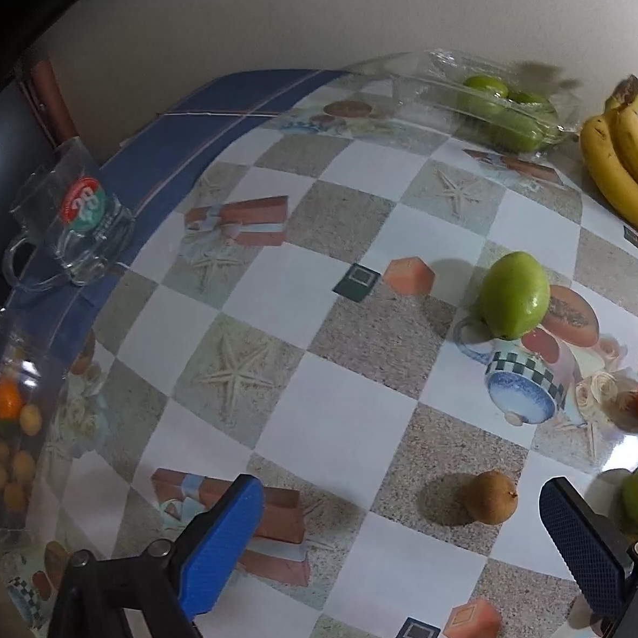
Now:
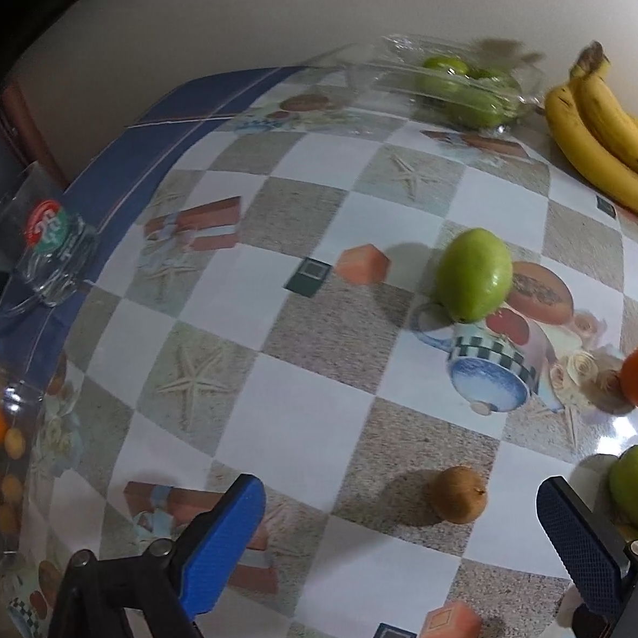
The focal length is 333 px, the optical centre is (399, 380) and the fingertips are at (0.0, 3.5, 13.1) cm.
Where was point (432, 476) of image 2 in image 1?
[467, 480]
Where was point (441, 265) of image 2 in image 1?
[484, 284]
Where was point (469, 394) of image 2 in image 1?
[504, 406]
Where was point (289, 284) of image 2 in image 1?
[338, 288]
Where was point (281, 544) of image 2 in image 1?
[317, 538]
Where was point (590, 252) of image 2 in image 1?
[616, 280]
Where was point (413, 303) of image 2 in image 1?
[456, 317]
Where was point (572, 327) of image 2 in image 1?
[597, 350]
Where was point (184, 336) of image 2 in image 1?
[227, 328]
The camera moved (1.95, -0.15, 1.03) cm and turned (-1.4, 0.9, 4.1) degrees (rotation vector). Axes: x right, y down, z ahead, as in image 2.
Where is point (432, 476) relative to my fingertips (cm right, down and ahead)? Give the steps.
In image 1: (467, 480)
Lens distortion: small
Corrected for the turn = (467, 480) rotated by (1.4, -0.9, -4.1) degrees = (468, 466)
Parallax in x = 468 - 432 = 36 px
Pixels from centre = 468 - 399 = 69 px
Depth = (focal length · move right - pixels from centre · move ahead) / parallax = (333 · 1.95 - 69 · 1.03) / 36 = (649.35 - 71.07) / 36 = 578.28 / 36 = 16.1 cm
Right of the camera ≈ 1.7 cm
Down from the camera ≈ 4.8 cm
Offset = (right, down, depth) - fingertips = (1.7, 4.8, 16.1) - (0.0, 3.5, 13.1) = (1.7, 1.3, 3.0) cm
Is that point where the fingertips would close? no
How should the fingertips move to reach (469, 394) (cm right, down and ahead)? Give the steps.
In image 1: (504, 406)
Lens distortion: too large to triangulate
Depth by eye ≈ 16.6 cm
Right of the camera = (x - centre x) · depth / focal length = (469 - 399) · 16.6 / 333 = 3.5 cm
Down from the camera = (y - centre y) · depth / focal length = (394 - 380) · 16.6 / 333 = 0.7 cm
Offset = (right, down, depth) - fingertips = (3.5, 0.7, 16.6) - (0.0, 3.5, 13.1) = (3.5, -2.8, 3.5) cm
Is that point where the fingertips would close? no
